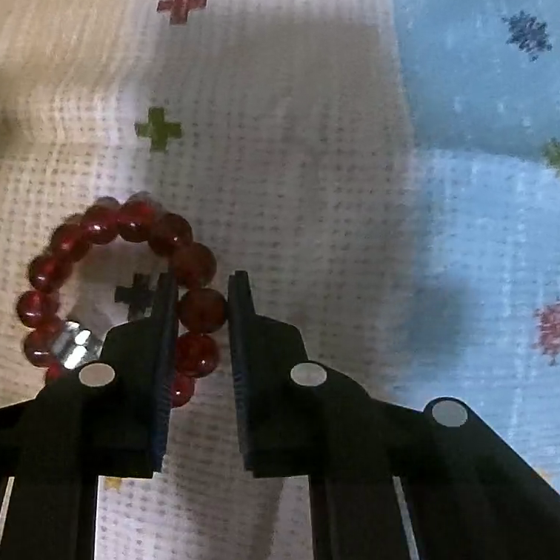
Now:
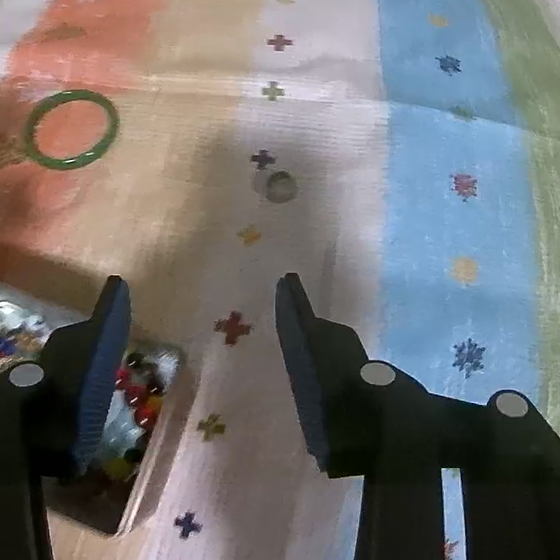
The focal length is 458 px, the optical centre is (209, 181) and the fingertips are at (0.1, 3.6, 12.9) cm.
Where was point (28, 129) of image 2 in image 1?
out of view
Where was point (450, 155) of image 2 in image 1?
[537, 264]
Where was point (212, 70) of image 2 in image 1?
[52, 82]
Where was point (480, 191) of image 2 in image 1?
out of view
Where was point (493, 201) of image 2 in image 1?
out of view
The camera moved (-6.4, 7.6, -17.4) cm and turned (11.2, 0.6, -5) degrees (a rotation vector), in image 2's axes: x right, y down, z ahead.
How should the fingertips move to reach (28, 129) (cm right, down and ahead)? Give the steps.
Same point in image 1: out of view, so can't triangulate
Depth ≈ 33.0 cm
Right of the camera ≈ -13.9 cm
Down from the camera ≈ -4.0 cm
From the fingertips = (right, down, depth) − fingertips = (-13.9, -4.0, 33.0) − (0.1, 3.6, 12.9) = (-14.0, -7.6, 20.1) cm
Between the fingers? no
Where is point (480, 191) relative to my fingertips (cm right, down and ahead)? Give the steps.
Same point in image 1: out of view, so can't triangulate
Depth ≈ 27.2 cm
Right of the camera ≈ 18.4 cm
Down from the camera ≈ 0.7 cm
From the fingertips = (right, down, depth) − fingertips = (18.4, 0.7, 27.2) − (0.1, 3.6, 12.9) = (18.3, -2.9, 14.3) cm
Between the fingers? no
